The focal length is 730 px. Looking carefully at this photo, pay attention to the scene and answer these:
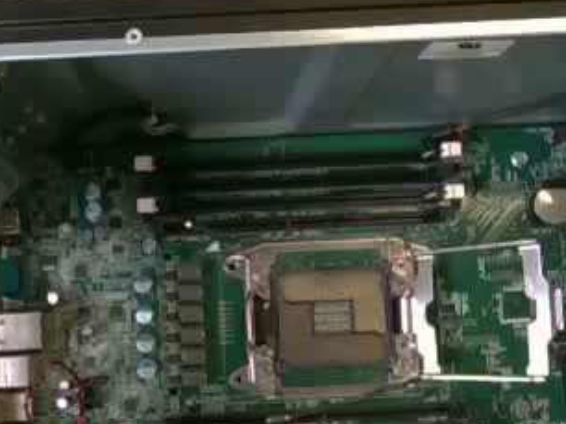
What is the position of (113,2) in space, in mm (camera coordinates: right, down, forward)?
(-51, -62, 218)

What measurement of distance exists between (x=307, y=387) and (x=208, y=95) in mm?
153

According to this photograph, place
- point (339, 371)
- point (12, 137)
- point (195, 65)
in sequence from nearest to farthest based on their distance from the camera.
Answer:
point (195, 65) → point (12, 137) → point (339, 371)

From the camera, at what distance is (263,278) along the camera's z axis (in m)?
0.362

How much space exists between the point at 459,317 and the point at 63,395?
0.200m

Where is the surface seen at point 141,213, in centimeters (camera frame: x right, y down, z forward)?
(-7.0, 0.1, 35.5)

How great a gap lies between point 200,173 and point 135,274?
60 mm

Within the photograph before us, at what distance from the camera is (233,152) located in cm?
36.9

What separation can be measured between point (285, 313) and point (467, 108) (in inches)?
5.03

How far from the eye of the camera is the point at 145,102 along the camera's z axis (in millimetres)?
298

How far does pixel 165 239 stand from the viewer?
1.176ft

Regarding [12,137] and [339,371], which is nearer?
[12,137]

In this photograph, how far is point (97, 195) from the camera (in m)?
0.354

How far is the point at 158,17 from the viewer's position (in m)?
0.219

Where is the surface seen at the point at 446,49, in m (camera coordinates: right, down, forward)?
(0.057, -0.057, 0.271)

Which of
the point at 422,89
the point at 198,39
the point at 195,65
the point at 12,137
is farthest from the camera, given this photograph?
the point at 422,89

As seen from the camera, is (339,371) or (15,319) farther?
(339,371)

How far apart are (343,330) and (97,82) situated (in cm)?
17.7

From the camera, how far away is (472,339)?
1.221 ft

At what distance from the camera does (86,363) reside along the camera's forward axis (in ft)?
1.135

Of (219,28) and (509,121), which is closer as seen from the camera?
(219,28)

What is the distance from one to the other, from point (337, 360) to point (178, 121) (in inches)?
5.47

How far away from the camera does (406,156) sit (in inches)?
14.79
